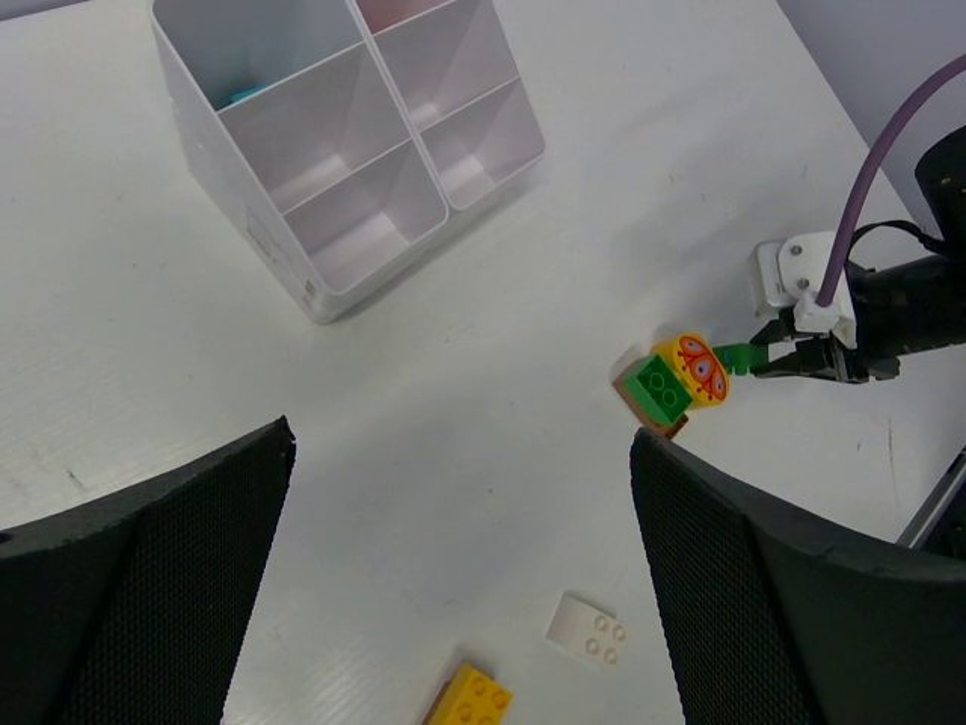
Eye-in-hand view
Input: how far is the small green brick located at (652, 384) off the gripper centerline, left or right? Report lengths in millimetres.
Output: Right by 135 millimeters.
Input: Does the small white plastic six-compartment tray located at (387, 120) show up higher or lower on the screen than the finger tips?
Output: Higher.
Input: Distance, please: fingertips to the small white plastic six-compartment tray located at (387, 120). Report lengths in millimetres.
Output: 263 millimeters.
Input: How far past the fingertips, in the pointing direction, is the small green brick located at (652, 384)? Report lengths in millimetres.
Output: 198 millimeters.
